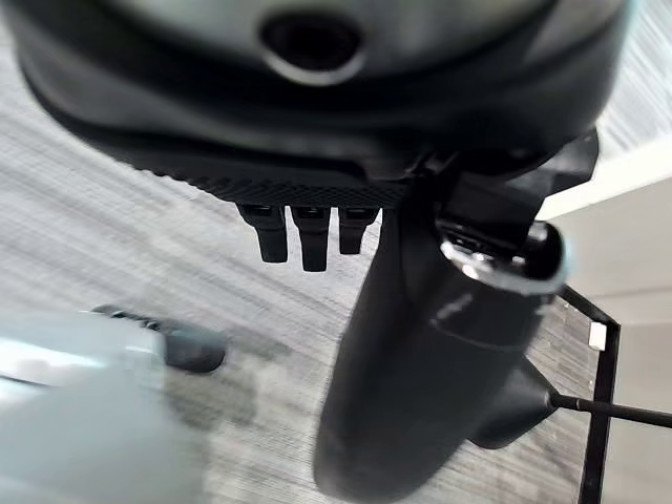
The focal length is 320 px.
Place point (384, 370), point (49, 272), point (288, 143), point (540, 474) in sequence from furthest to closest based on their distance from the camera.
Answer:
point (540, 474) > point (49, 272) > point (384, 370) > point (288, 143)

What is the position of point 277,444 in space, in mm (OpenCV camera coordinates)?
(-131, 323, 570)

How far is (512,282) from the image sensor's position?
0.071 m

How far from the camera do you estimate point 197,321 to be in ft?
1.803

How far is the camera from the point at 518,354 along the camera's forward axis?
0.262ft

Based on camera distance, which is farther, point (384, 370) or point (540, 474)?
point (540, 474)

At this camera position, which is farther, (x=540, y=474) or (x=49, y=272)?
(x=540, y=474)

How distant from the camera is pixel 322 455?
11.5 centimetres

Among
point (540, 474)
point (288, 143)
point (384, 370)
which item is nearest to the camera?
point (288, 143)

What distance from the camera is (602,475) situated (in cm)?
83.5

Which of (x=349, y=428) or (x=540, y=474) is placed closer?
(x=349, y=428)

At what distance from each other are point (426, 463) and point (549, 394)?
0.820 m

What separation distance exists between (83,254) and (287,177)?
1.983ft

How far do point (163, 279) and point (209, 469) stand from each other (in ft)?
1.074

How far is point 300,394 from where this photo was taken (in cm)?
59.1

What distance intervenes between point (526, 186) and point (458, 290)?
0.088 ft

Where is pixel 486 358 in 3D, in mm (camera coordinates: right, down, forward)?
(34, 23, 79)

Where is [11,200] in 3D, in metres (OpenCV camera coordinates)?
(-0.532, -0.100, 0.490)

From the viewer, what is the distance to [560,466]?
0.794m

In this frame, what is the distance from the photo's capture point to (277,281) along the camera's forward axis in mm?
602

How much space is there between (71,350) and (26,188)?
40.0 cm

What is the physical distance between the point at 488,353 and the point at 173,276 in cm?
57.8

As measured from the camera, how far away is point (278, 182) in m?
0.074
